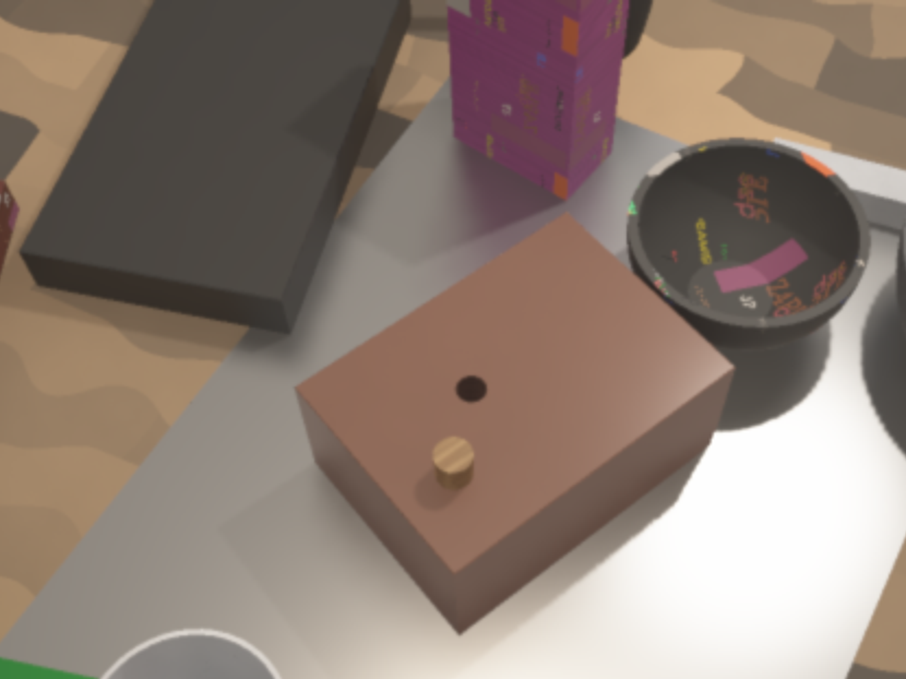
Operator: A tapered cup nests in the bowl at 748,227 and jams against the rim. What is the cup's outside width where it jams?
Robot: 3.8 inches
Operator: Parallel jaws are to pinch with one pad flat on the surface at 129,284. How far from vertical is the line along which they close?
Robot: 90°
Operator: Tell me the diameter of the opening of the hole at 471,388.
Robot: 0.5 inches
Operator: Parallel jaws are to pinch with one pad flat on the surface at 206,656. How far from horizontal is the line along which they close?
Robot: 3°
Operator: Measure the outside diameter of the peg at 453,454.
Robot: 0.6 inches
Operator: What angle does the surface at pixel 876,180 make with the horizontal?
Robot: 0°
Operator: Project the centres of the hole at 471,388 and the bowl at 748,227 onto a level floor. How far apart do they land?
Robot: 6.0 inches
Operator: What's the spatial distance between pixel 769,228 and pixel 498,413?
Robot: 7.5 inches
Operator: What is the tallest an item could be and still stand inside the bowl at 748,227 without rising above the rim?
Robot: 1.9 inches
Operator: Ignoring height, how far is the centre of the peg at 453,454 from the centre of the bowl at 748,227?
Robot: 7.1 inches
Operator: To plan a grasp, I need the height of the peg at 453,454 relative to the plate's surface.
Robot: 0.6 inches
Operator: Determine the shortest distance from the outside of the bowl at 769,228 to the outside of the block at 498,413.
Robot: 0.4 inches
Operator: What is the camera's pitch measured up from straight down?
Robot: 34°
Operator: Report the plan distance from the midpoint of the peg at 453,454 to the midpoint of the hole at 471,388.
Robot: 1.5 inches
